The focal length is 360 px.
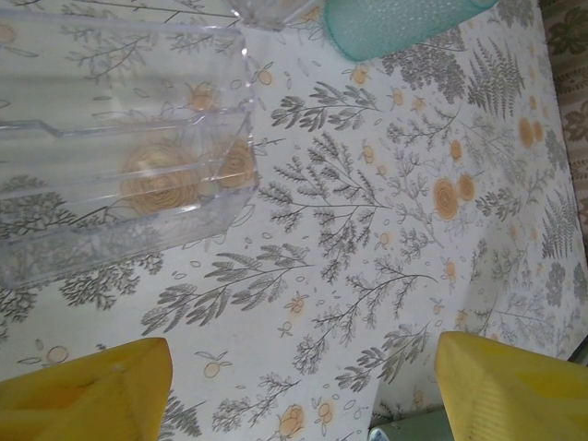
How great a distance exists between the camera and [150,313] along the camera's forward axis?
0.179m

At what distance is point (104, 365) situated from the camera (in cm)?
7.6

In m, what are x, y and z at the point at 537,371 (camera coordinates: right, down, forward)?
(0.048, 0.030, 0.070)

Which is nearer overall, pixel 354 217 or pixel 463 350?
pixel 463 350

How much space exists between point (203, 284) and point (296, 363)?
0.266 feet

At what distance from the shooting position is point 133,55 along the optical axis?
185mm

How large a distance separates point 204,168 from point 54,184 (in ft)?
0.234

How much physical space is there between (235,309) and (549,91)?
1.868 ft

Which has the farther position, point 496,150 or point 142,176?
point 496,150

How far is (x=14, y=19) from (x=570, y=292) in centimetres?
64.1

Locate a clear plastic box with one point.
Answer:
(118, 156)

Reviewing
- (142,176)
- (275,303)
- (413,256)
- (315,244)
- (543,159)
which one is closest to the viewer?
(142,176)

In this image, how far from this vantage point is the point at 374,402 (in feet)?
0.857

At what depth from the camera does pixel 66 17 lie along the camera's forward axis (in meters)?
0.169

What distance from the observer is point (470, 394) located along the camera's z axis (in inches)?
3.00

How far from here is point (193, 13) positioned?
8.12 inches

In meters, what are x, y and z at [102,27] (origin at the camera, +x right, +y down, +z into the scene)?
(-0.095, -0.096, 0.177)

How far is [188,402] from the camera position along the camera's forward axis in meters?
0.186
